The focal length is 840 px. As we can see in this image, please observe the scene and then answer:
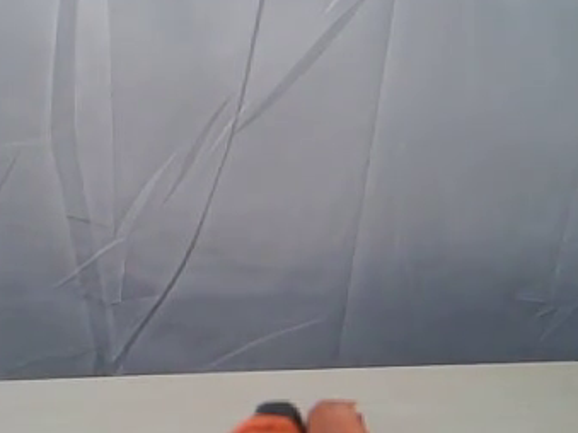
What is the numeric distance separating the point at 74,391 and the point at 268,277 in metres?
0.25

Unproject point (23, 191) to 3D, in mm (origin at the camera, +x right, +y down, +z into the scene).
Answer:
(-242, -22, 771)

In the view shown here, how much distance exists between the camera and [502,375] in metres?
0.81

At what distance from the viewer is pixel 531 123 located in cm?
85.4

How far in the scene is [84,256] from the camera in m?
0.81

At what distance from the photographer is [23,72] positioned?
2.388ft

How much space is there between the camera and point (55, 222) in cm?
79.1

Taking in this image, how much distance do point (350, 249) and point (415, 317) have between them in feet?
0.40

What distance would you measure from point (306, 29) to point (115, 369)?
0.40 m

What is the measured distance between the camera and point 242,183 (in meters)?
0.82

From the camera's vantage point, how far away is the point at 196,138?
0.79 meters

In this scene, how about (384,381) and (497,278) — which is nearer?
(384,381)

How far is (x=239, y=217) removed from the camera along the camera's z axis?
83.6 cm

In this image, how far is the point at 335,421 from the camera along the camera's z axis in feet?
0.35

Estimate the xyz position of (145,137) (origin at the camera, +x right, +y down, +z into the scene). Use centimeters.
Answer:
(-13.2, -7.3, 77.9)

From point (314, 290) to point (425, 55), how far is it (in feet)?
0.88

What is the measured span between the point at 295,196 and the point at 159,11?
22.3 cm

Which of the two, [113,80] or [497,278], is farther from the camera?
[497,278]

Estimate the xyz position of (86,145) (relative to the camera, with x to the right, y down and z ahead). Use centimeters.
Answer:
(-18.5, -6.4, 76.9)

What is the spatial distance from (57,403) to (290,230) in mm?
295
